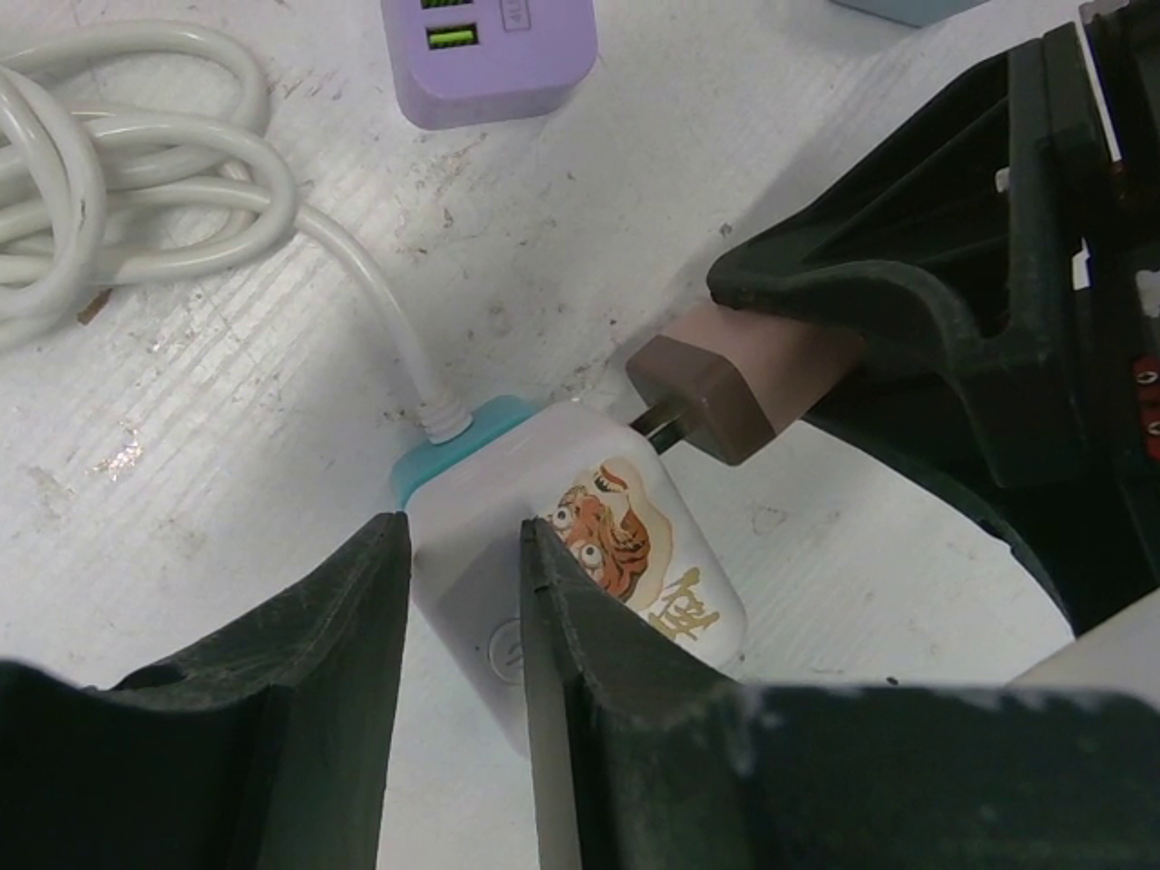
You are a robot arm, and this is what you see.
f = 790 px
The purple power strip, when compared with the brown plug in the photo, sits on the left.
The way the purple power strip must go, vertically in the frame, to land at the brown plug is down.
